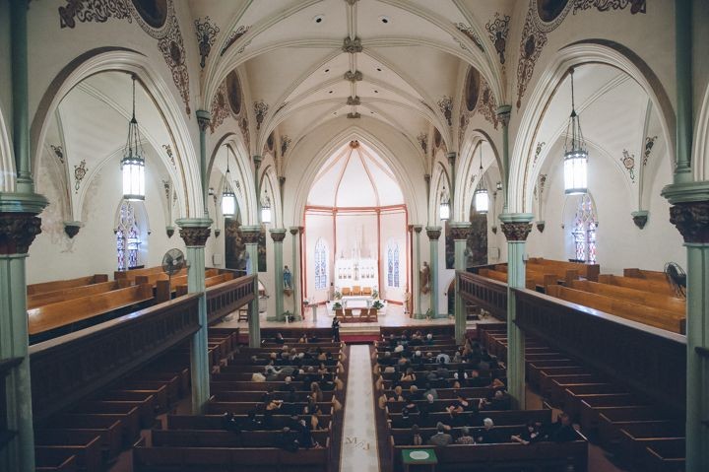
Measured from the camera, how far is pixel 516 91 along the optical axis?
10.4 m

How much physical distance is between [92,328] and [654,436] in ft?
35.3

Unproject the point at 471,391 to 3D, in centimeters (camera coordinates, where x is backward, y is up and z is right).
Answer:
(-1114, -419, 314)

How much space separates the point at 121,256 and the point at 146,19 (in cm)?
1275

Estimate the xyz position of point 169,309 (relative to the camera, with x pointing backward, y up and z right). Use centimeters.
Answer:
(-945, -169, -422)

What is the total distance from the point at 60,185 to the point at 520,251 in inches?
596

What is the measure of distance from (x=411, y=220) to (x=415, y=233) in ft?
2.56

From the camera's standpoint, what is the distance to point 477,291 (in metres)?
14.8

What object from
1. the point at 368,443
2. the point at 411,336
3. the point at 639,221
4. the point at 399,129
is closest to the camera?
the point at 368,443

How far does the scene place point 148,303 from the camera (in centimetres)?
1077

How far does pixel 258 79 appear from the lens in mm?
15508

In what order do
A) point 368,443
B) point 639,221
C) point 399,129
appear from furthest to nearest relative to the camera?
point 399,129
point 639,221
point 368,443

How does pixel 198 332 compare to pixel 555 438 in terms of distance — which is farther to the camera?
pixel 198 332

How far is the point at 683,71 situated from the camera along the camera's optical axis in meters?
5.14

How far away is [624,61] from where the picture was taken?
631 centimetres

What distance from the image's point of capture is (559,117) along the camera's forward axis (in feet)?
36.0

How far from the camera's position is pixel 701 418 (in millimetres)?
5055

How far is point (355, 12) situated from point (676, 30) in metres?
9.13

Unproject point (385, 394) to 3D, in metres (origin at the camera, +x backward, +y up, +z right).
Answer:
(-11.23, -4.31, 0.84)

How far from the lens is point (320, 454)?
8125 mm

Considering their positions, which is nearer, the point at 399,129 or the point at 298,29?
the point at 298,29

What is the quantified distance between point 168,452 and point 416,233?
17.9 m

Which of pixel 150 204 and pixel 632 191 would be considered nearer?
pixel 632 191
